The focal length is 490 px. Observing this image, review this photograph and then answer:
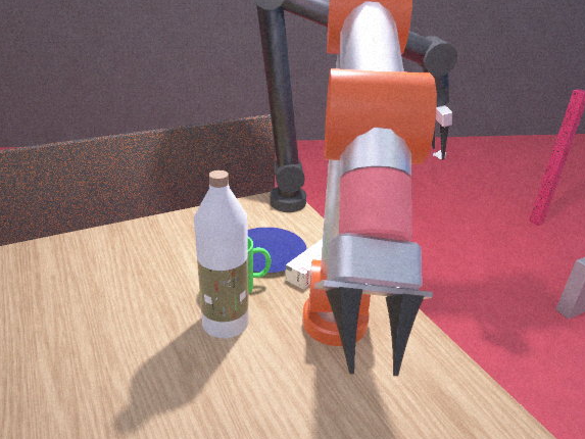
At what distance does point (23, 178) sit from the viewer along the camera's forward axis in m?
1.192

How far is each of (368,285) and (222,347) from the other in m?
0.492

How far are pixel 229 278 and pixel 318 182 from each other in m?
2.049

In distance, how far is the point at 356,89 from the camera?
0.476 m

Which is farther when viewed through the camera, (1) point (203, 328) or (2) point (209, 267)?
(1) point (203, 328)

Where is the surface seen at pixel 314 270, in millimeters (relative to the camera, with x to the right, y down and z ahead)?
(39, 89, 853)

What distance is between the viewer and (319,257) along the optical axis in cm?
104.6

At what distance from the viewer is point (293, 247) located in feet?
3.719

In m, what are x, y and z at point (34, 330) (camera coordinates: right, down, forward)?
(-0.474, 0.204, 0.888)

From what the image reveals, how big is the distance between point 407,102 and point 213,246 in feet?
1.386

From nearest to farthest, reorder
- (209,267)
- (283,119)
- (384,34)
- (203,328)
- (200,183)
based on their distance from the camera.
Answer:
(384,34)
(209,267)
(203,328)
(283,119)
(200,183)

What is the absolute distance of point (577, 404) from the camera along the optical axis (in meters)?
1.548

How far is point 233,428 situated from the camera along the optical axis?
0.730m

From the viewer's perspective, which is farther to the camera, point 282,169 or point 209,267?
point 282,169

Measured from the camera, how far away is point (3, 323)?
90.0 centimetres

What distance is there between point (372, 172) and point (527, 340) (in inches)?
63.45

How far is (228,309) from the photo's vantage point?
0.855 m
